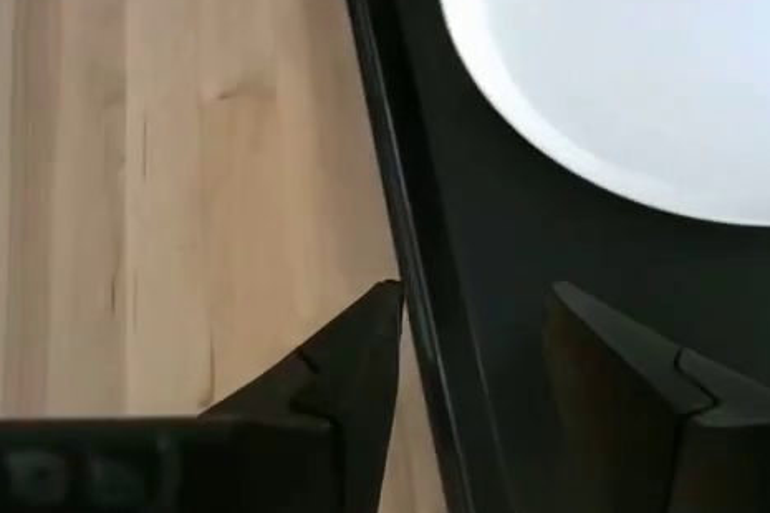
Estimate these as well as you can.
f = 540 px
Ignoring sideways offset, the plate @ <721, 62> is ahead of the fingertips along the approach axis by 0.150 m.
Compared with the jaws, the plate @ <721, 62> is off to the right.
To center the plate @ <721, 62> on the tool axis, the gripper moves 0.117 m right and 0.039 m up.
